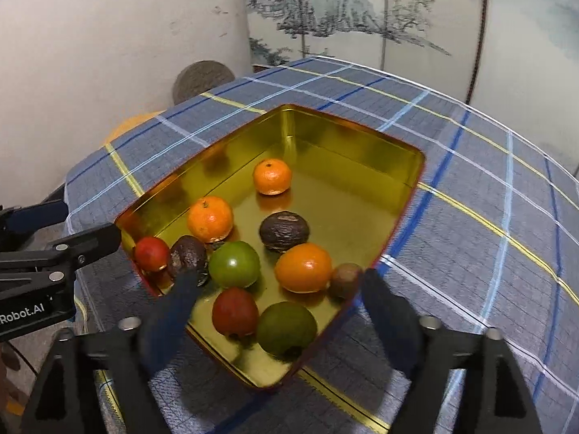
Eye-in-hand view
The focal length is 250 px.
Query: distance from camera to the round orange @ (304, 270)? Measure in inches.
Result: 6.2
Query: How much is the width of the round orange @ (304, 270)? Measure in inches.
Result: 1.6
Query: How far would I have to move to get from the green fruit @ (234, 265) to the dark brown fruit @ (283, 230) in a straight line? Measure in inches.
Result: 1.8
Query: Would a 0.9 inches slot accommodate the green fruit @ (234, 265) widthwise? (yes/no)
Result: No.
Query: Can you tell how far the green fruit @ (234, 265) is from the camera? Measure in inches.
Result: 6.4
